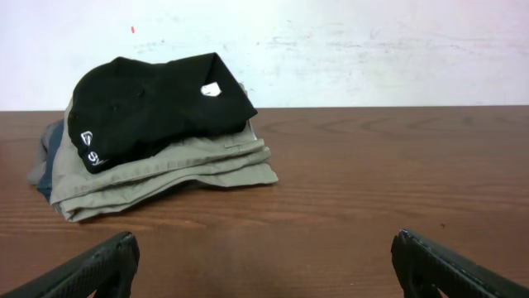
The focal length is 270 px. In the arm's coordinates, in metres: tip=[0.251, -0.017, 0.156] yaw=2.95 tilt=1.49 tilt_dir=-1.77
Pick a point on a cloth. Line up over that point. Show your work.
Cloth: at (35, 174)
Where the gripper would land: below the image
Offset right in the image ≈ -0.320 m
Offset up in the image ≈ 0.241 m
Image right, in the arm's axes = (cos(yaw), sin(yaw)) = (cos(2.95), sin(2.95)) = (-0.982, 0.190)
Image up, in the arm's axes = (-sin(yaw), cos(yaw)) = (-0.190, -0.982)
Move = offset right · image right + offset up · image up = -0.320 · (-0.982, 0.190) + 0.241 · (-0.190, -0.982) = (0.268, -0.297) m
Goal = tip + move = (0.251, -0.017) + (0.268, -0.297) = (0.519, -0.314) m
Distance to move = √(0.268² + (-0.297)²) = 0.400 m
Lined up already (within 0.02 m)? 0.400 ≥ 0.02, so no
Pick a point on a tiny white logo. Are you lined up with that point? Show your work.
Tiny white logo: at (87, 136)
Where the gripper would land: below the image
Offset right in the image ≈ -0.205 m
Offset up in the image ≈ 0.210 m
Image right, in the arm's axes = (cos(yaw), sin(yaw)) = (cos(2.95), sin(2.95)) = (-0.982, 0.190)
Image up, in the arm's axes = (-sin(yaw), cos(yaw)) = (-0.190, -0.982)
Move = offset right · image right + offset up · image up = -0.205 · (-0.982, 0.190) + 0.210 · (-0.190, -0.982) = (0.161, -0.245) m
Goal = tip + move = (0.251, -0.017) + (0.161, -0.245) = (0.412, -0.262) m
Distance to move = √(0.161² + (-0.245)²) = 0.293 m
Lined up (within 0.02 m)? 0.293 ≥ 0.02, so no
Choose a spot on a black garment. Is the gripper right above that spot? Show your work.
Black garment: at (142, 108)
Where the gripper would land: below the image
Offset right in the image ≈ -0.151 m
Offset up in the image ≈ 0.249 m
Image right, in the arm's axes = (cos(yaw), sin(yaw)) = (cos(2.95), sin(2.95)) = (-0.982, 0.190)
Image up, in the arm's axes = (-sin(yaw), cos(yaw)) = (-0.190, -0.982)
Move = offset right · image right + offset up · image up = -0.151 · (-0.982, 0.190) + 0.249 · (-0.190, -0.982) = (0.101, -0.273) m
Goal = tip + move = (0.251, -0.017) + (0.101, -0.273) = (0.352, -0.290) m
Distance to move = √(0.101² + (-0.273)²) = 0.291 m
Lined up (within 0.02 m)? 0.291 ≥ 0.02, so no
